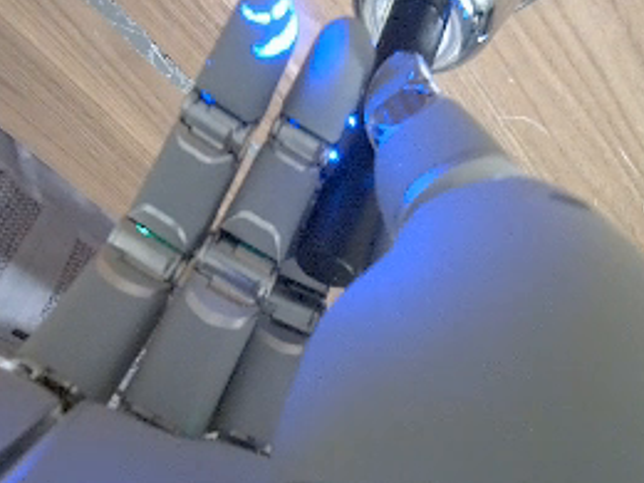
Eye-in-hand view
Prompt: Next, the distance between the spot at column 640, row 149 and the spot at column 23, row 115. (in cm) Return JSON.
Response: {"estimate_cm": 43.8}

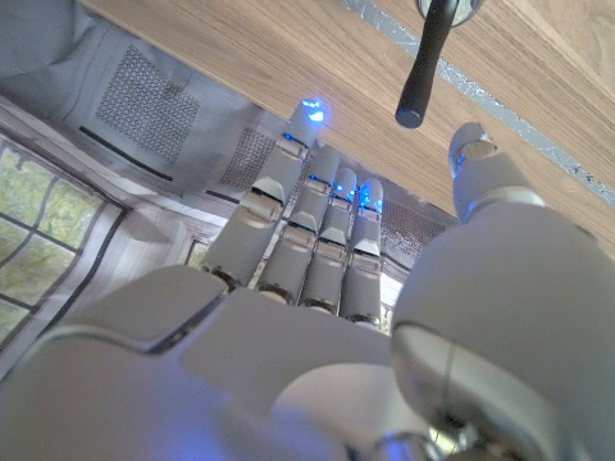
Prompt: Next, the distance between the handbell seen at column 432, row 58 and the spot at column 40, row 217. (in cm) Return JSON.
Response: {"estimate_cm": 45.2}

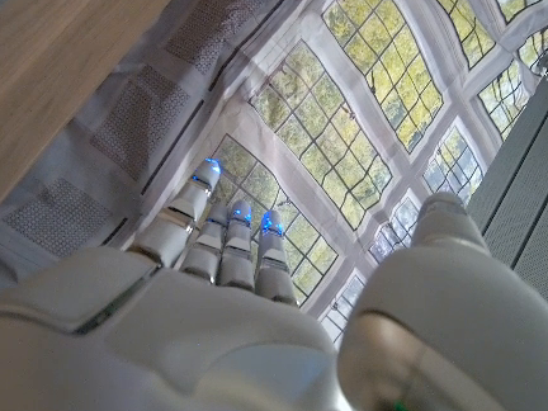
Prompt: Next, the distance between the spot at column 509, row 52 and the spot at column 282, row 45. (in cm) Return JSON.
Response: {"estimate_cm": 67.2}

